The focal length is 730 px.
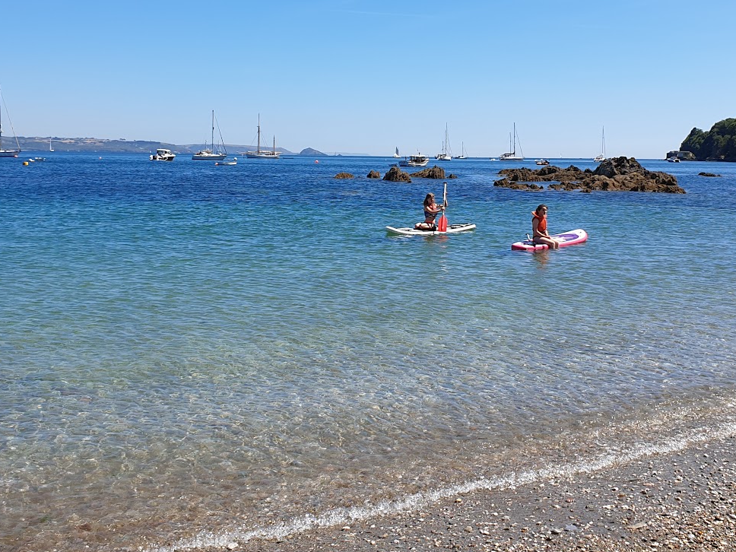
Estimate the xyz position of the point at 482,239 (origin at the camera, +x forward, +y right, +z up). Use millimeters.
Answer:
(32753, 5168, 1664)

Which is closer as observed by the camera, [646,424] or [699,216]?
[646,424]

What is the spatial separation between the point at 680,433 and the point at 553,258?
1714cm

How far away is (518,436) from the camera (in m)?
9.68

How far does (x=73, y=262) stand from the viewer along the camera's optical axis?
80.6ft

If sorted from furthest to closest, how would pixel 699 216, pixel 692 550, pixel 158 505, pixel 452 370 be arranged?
pixel 699 216
pixel 452 370
pixel 158 505
pixel 692 550

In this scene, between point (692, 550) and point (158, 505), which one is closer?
point (692, 550)

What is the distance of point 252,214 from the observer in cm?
4573

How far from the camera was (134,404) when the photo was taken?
10.9 m

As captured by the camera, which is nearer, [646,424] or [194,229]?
[646,424]

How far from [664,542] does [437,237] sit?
85.7ft

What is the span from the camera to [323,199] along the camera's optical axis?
2450 inches

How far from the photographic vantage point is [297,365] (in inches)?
510

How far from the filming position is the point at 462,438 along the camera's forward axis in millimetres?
9627

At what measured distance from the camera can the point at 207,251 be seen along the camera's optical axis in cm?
2799

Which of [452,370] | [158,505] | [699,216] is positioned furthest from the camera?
[699,216]

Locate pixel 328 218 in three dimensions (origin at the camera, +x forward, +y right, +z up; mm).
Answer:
(43465, -2383, 3483)

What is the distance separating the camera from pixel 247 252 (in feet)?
90.7

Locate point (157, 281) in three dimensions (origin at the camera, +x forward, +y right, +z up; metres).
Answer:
(21.09, -6.06, -0.13)

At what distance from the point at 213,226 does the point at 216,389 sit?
26.9 metres

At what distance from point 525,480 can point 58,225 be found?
34.1 metres

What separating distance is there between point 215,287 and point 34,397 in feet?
30.5

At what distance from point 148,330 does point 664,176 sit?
71183mm
